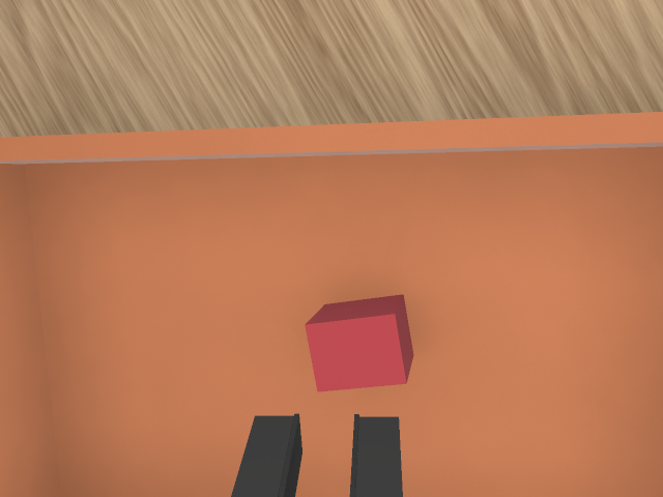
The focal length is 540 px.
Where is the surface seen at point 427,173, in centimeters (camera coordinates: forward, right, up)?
(17.3, 3.1, 2.4)

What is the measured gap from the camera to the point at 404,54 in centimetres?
17.2

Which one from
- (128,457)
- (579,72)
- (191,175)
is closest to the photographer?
(579,72)

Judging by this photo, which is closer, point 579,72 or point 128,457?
point 579,72

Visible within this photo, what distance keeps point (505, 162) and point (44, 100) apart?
0.546 ft

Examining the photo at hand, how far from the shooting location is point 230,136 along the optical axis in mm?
143

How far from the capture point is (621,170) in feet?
0.52

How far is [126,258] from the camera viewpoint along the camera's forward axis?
0.20 metres

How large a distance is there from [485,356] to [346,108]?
0.09 meters

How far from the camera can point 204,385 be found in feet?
0.67

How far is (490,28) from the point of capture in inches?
6.48

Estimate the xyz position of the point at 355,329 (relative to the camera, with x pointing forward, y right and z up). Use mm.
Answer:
(160, 7, -24)

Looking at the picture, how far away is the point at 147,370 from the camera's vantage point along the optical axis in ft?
0.68

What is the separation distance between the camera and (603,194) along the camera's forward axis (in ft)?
0.53

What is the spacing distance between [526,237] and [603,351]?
0.04m

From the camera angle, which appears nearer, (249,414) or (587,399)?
(587,399)

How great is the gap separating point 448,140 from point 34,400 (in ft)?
0.60
